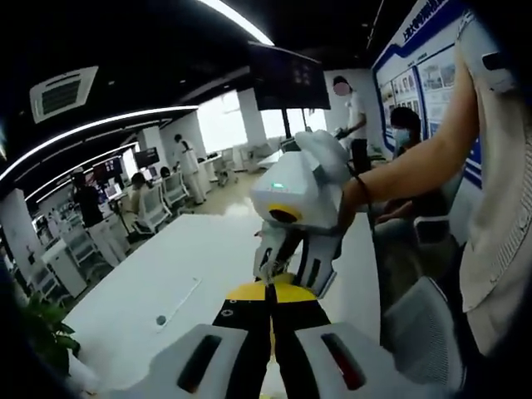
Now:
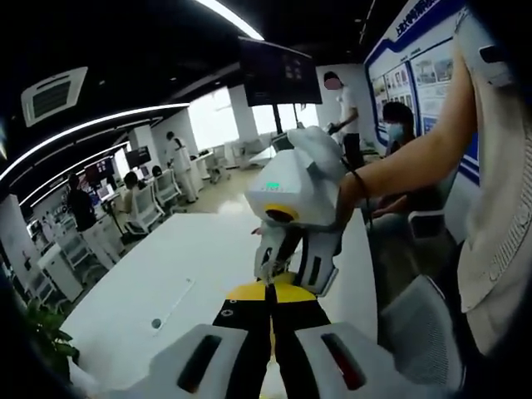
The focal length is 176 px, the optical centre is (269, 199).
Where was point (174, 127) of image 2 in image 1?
[182, 129]
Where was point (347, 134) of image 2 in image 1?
[354, 139]
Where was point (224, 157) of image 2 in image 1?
[232, 160]
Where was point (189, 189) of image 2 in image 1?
[197, 191]
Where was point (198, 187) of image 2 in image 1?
[205, 189]
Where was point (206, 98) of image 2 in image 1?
[215, 101]
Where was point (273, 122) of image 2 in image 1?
[281, 126]
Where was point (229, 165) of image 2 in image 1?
[237, 168]
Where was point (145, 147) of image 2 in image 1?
[154, 148]
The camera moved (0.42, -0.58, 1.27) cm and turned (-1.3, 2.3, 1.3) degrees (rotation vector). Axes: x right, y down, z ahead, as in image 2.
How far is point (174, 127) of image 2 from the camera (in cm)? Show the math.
Same point in image 1: (182, 129)
Lens distortion: too large to triangulate
Depth ≈ 535.7 cm
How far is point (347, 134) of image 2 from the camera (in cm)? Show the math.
Same point in image 1: (354, 139)
Lens distortion: too large to triangulate
Depth ≈ 203.9 cm
